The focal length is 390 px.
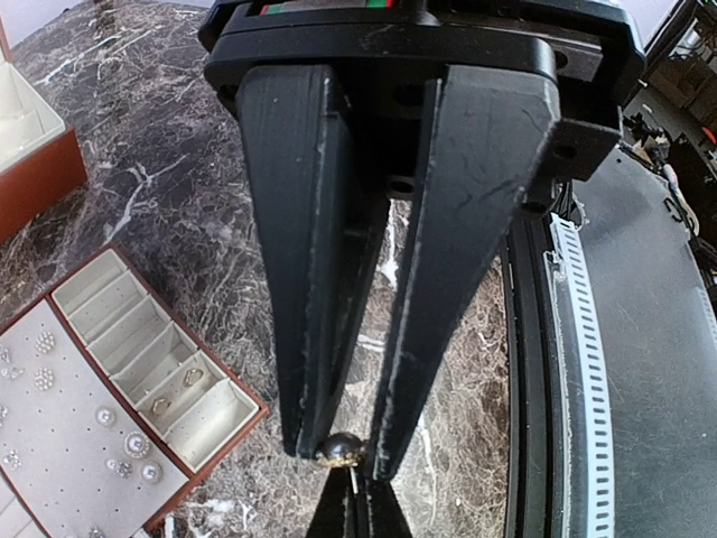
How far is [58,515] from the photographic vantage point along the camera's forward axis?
134 mm

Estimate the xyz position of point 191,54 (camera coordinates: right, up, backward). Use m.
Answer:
(-0.201, 0.274, -0.408)

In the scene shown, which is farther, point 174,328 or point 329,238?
point 174,328

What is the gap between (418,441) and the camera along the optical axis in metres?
0.240

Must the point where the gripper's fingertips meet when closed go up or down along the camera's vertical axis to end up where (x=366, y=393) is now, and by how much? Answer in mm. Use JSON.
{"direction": "down", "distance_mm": 29}

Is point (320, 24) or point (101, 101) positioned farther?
point (101, 101)

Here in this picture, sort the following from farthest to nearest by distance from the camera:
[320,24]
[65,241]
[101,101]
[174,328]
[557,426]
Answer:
[101,101] → [557,426] → [65,241] → [174,328] → [320,24]

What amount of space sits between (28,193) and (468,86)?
0.317 meters

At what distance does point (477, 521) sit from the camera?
216 millimetres

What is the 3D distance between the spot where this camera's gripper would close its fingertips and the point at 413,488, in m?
0.161

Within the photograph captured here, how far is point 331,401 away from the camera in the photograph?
8.0 centimetres

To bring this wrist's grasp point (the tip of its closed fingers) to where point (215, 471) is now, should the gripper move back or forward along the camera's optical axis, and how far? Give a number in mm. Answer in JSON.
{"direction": "forward", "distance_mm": 104}

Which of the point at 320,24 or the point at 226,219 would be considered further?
the point at 226,219

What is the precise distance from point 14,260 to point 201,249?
0.519 ft

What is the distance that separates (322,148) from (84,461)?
0.207 meters

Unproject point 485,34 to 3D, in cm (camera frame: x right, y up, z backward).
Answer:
(2.3, 4.0, -5.5)

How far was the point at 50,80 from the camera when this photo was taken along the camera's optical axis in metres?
0.326

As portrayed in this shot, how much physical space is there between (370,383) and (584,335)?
9.13 inches

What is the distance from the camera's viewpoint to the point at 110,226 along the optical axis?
259 mm

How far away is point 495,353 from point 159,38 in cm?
55.3

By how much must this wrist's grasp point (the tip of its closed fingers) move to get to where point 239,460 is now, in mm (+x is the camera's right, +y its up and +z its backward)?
(-68, -59, -112)

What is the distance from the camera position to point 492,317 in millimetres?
312

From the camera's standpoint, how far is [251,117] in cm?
6.6

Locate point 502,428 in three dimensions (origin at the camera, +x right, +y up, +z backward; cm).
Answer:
(11.6, -12.0, -25.9)

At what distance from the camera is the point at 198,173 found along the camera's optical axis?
0.309m

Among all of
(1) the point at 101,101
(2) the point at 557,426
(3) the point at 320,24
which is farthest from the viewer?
(1) the point at 101,101

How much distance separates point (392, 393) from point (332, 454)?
0.022 meters
